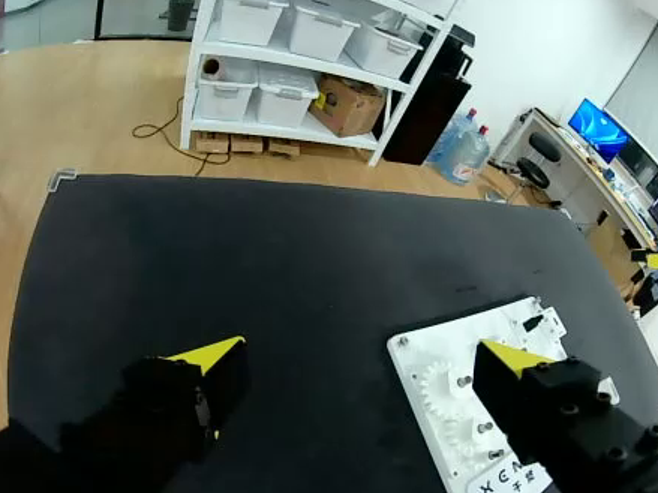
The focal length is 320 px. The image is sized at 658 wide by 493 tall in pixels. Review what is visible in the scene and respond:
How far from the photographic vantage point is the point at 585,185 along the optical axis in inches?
87.77

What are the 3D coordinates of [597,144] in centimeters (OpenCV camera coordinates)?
(246.4, -91.9, 202.3)

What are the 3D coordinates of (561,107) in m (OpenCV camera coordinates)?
(2.131, -1.280, 2.129)

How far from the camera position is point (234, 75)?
1273 mm

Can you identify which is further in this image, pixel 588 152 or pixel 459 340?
pixel 588 152

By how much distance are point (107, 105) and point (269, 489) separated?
189.4 centimetres

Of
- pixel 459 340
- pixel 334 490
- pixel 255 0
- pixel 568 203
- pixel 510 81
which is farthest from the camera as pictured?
pixel 568 203

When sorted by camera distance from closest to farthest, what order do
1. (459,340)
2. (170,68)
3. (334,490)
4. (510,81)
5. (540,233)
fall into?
(334,490), (459,340), (540,233), (170,68), (510,81)

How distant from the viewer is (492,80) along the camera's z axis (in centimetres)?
188.5

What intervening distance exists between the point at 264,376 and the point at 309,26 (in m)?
1.333

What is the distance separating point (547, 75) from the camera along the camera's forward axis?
185.5 cm

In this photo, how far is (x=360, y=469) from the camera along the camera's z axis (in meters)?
0.213

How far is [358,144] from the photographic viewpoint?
1684mm

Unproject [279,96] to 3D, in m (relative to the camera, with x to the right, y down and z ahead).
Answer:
(-0.249, -0.708, 1.376)

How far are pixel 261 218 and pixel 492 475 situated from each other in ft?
1.225

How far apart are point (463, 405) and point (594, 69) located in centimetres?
324.4

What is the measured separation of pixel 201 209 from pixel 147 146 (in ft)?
4.145

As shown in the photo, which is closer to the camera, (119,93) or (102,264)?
(102,264)

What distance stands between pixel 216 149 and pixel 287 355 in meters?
1.380

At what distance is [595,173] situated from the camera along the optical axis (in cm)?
173.1

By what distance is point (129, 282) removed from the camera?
0.790 feet

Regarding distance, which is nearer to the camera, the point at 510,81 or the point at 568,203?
the point at 510,81

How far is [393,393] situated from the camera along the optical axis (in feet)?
0.888
